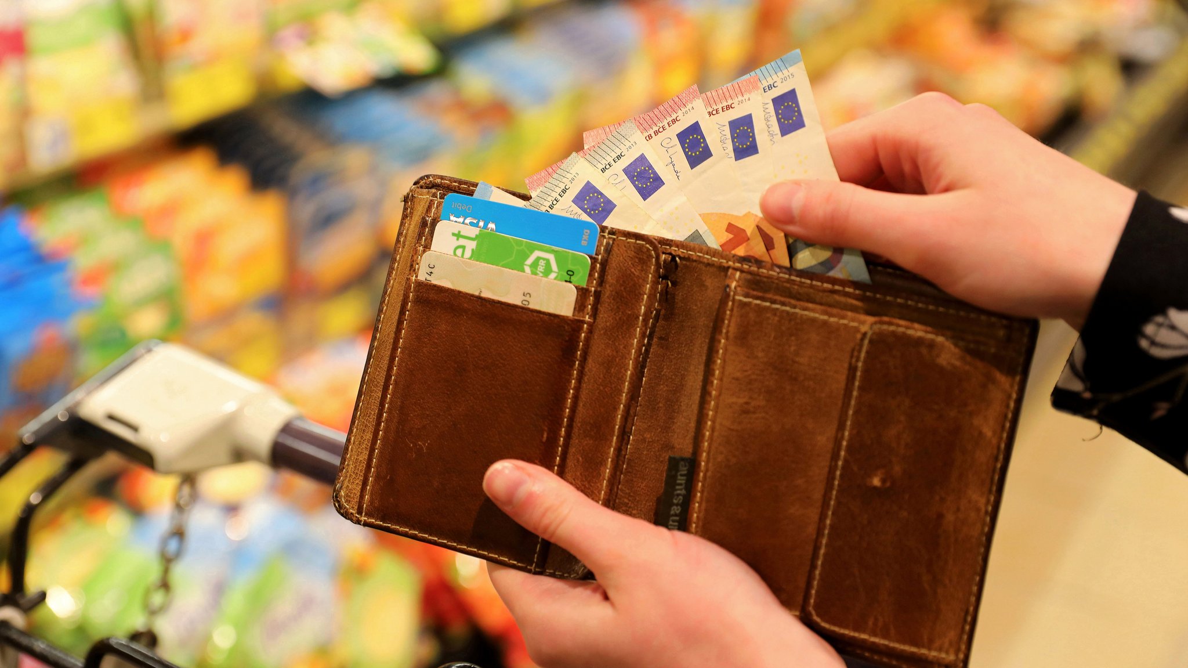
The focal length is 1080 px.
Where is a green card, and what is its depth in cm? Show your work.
Location: (511, 252)
Endpoints: (434, 233), (589, 271)
Size in pixels = sqrt((589 - 434)**2 + (271 - 233)**2) = 160 px
True size ~ 5.4 cm
Depth = focal length * true size / size in pixels = 1080 * 5.4 / 160 = 36.5 cm
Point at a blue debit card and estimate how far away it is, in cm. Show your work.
Location: (523, 223)
Endpoints: (442, 205), (597, 240)
Size in pixels = sqrt((597 - 442)**2 + (240 - 205)**2) = 159 px
True size ~ 5.3 cm
Depth = focal length * true size / size in pixels = 1080 * 5.3 / 159 = 36.0 cm
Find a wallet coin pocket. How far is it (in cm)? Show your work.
Location: (906, 492)
Endpoints: (883, 649), (942, 335)
Size in pixels = sqrt((942 - 883)**2 + (649 - 335)**2) = 319 px
True size ~ 10.5 cm
Depth = focal length * true size / size in pixels = 1080 * 10.5 / 319 = 35.5 cm
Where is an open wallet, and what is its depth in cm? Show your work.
Location: (709, 423)
Endpoints: (367, 366), (999, 476)
Size in pixels = sqrt((999 - 367)**2 + (476 - 366)**2) = 642 px
True size ~ 21.6 cm
Depth = focal length * true size / size in pixels = 1080 * 21.6 / 642 = 36.3 cm
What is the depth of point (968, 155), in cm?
35.2
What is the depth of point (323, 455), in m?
0.421
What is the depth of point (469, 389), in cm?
36.6
